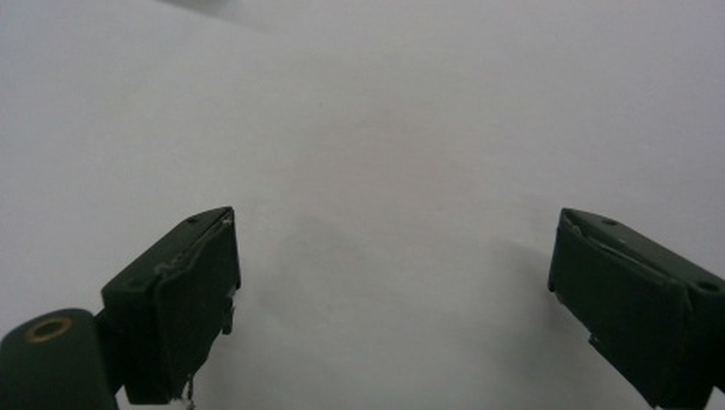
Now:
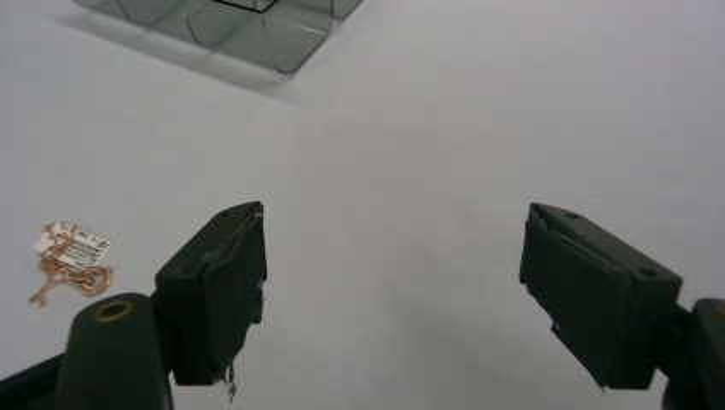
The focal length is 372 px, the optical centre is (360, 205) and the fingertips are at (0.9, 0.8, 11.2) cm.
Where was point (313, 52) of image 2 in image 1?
out of view
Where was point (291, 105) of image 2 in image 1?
[238, 26]
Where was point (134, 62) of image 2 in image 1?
out of view
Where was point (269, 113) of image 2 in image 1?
[209, 38]
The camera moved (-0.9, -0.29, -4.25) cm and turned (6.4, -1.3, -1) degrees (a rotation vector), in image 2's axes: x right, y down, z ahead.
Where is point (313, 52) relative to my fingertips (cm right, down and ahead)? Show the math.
Match in image 1: out of view, so can't triangulate
Depth by eye ≈ 23.2 cm
Right of the camera ≈ -3.0 cm
Down from the camera ≈ -9.7 cm
From the fingertips = (right, down, depth) - fingertips = (-3.0, -9.7, 23.2) - (0.9, 0.8, 11.2) = (-3.9, -10.5, 12.0) cm
Between the fingers? no
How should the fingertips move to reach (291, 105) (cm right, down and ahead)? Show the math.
Match in image 1: (238, 26)
Lens distortion: small
Without the rotation = (238, 26) rotated by (-6.4, 1.3, 1) degrees = (255, 74)
Parallax in x = 255 - 291 = -36 px
Pixels from centre = 255 - 360 = -105 px
Depth = (focal length × move right - pixels from centre × move ahead) / parallax = (372 × (-0.9) - (-105) × (-4.25)) / (-36) = (-334.8 - 446.25) / (-36) = -781.05 / (-36) = 21.7 cm
Right of the camera = (x - centre x) × depth / focal length = (291 - 360) × 21.7 / 372 = -4.0 cm
Down from the camera = (y - centre y) × depth / focal length = (105 - 205) × 21.7 / 372 = -5.8 cm
From the fingertips = (right, down, depth) - fingertips = (-4.0, -5.8, 21.7) - (0.9, 0.8, 11.2) = (-4.9, -6.6, 10.5) cm
Between the fingers? no
